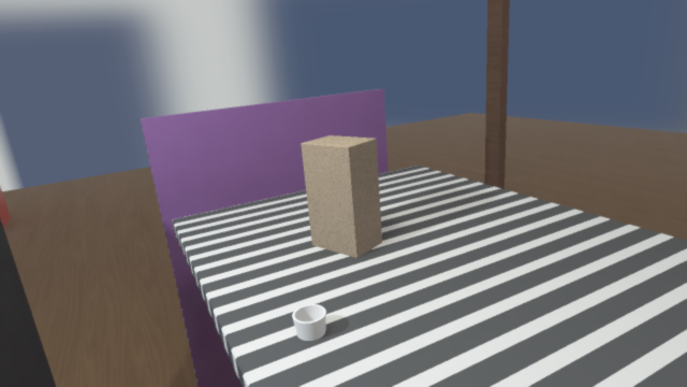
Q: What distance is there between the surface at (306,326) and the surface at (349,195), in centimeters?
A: 22
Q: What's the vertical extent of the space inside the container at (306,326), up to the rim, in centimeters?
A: 2
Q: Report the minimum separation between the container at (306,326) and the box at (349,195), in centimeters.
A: 17
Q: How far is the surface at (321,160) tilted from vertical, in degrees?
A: 0
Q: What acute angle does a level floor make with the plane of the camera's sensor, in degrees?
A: 73
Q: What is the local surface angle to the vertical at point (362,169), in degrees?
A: 0
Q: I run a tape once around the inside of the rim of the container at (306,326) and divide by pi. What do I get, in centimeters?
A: 3
